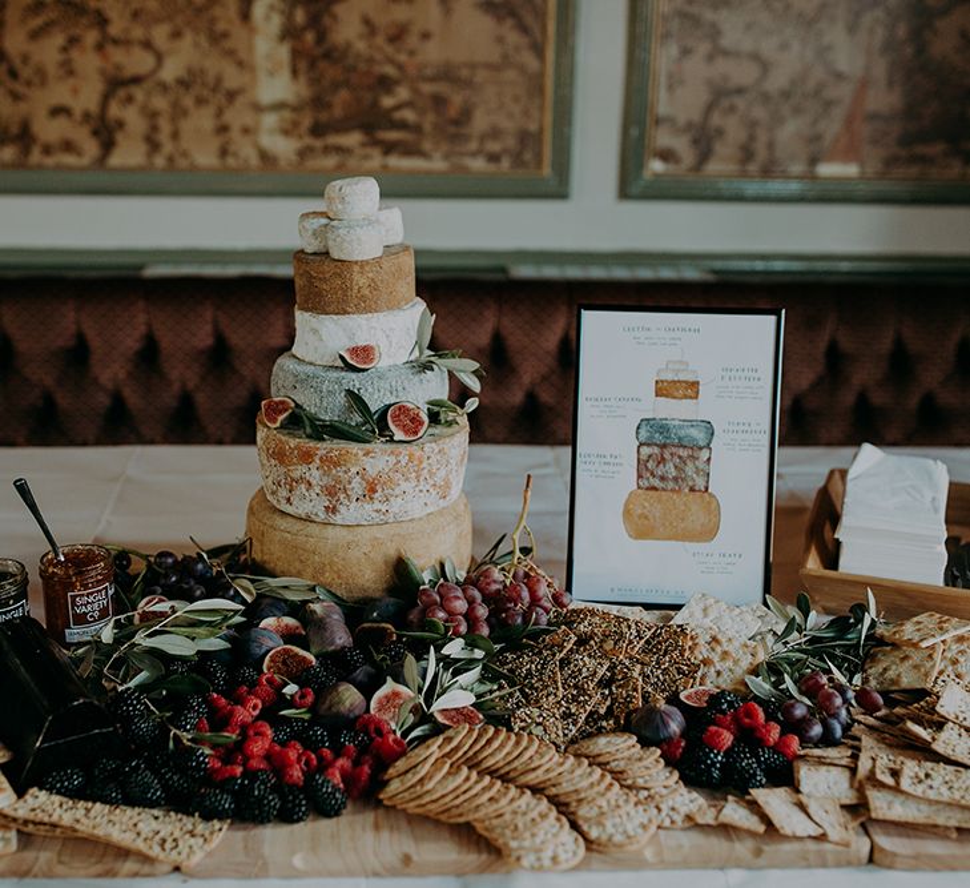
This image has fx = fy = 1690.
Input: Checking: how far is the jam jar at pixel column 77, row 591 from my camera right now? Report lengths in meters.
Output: Approx. 1.61 m.
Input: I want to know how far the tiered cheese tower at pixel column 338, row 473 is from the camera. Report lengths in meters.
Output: Approx. 1.66 m.
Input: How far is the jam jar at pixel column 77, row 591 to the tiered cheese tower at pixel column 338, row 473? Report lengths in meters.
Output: Approx. 0.27 m.
